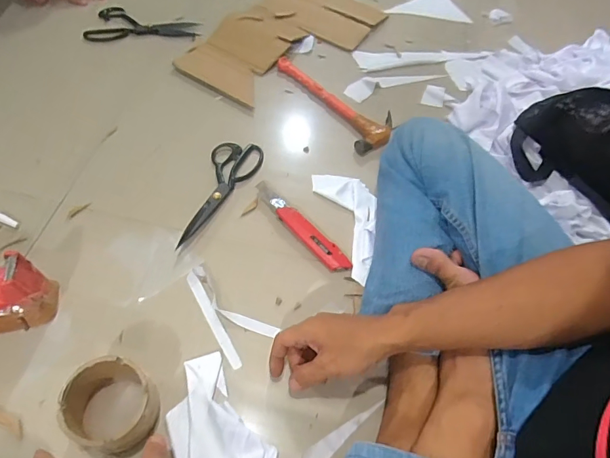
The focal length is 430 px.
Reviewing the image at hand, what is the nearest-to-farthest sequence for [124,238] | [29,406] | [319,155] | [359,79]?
[29,406], [124,238], [319,155], [359,79]

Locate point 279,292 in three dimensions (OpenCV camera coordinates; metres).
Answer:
(-0.034, 0.086, 0.581)

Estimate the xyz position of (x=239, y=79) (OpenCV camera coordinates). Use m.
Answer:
(-0.126, -0.286, 0.820)

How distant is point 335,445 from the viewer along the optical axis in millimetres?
482

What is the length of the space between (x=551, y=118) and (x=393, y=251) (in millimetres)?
412

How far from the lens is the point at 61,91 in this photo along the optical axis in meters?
0.782

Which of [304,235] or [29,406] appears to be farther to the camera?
[304,235]

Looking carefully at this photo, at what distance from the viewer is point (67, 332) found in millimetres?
529

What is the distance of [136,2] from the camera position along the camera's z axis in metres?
1.030

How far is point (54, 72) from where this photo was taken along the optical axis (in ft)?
2.650

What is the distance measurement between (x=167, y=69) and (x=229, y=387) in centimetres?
60.5

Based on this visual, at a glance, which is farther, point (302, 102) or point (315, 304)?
point (302, 102)

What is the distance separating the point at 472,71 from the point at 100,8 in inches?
31.56

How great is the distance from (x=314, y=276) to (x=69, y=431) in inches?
12.99

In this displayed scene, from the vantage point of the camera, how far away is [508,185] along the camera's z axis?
0.547 meters

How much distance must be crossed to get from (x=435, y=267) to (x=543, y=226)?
5.44 inches

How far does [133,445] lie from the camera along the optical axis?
465mm

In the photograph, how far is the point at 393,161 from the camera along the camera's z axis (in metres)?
0.600

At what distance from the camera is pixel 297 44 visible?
884 millimetres

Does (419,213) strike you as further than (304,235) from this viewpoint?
No

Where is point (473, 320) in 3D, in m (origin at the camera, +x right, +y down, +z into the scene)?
(0.163, 0.088, 0.414)

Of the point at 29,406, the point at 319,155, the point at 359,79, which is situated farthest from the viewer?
the point at 359,79

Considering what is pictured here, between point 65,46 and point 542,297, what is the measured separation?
93.3 cm
